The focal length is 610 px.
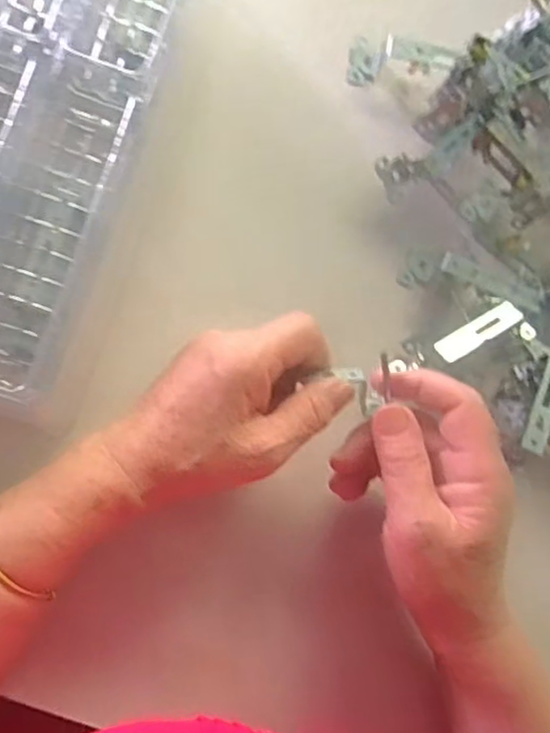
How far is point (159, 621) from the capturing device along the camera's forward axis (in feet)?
1.132

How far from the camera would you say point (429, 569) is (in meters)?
0.310

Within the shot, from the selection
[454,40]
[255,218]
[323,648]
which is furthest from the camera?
[454,40]

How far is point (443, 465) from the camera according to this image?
33.2 cm

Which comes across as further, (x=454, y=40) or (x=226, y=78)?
(x=454, y=40)

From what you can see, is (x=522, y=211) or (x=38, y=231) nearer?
(x=38, y=231)

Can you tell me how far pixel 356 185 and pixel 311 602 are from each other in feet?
0.931

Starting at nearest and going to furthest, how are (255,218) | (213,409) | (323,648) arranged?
1. (213,409)
2. (323,648)
3. (255,218)

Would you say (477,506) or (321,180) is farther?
(321,180)

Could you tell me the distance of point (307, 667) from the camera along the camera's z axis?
14.87 inches

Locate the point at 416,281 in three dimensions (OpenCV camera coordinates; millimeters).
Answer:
(92, -56, 438)

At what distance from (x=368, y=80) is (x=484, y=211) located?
0.416ft

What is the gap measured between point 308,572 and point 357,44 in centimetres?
36.5

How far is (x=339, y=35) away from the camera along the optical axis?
19.10 inches

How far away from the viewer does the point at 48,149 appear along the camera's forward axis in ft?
1.026

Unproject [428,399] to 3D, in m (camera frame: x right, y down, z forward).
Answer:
(0.079, 0.019, 0.338)

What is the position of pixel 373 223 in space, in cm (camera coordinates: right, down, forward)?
(6.5, -9.7, 44.4)

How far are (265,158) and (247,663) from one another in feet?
1.103

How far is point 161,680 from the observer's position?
33.7 centimetres

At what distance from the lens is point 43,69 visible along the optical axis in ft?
1.040

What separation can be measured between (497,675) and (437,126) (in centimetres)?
33.0

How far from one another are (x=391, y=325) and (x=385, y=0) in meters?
0.267

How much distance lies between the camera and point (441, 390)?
0.336 metres
